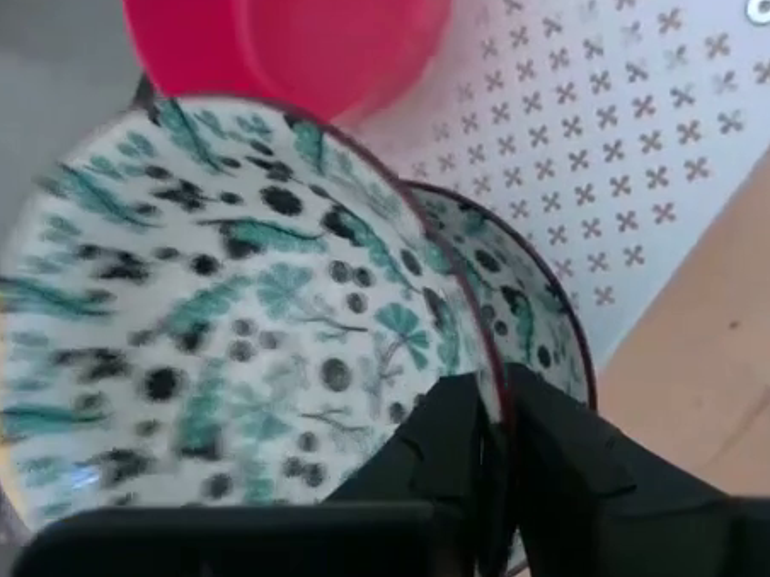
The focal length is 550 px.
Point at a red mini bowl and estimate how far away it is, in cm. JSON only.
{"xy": [317, 41], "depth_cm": 22.2}
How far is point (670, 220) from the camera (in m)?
0.180
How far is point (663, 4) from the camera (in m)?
0.173
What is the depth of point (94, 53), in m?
1.683
